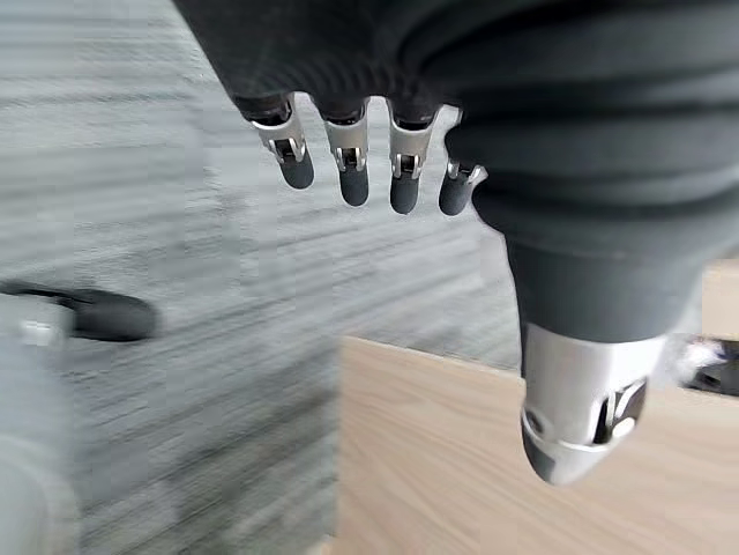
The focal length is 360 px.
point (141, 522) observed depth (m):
0.529
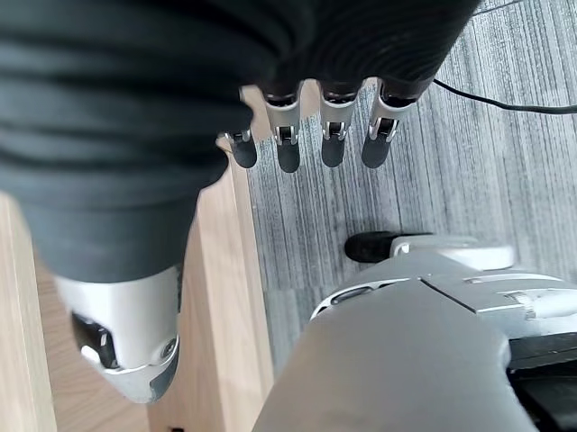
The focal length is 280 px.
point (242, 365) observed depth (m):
0.645
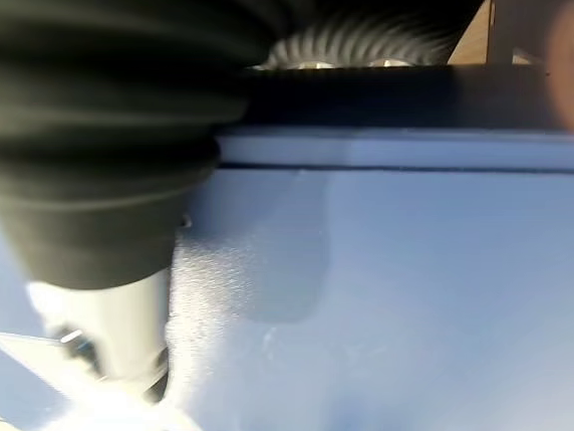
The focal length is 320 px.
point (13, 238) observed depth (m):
0.060
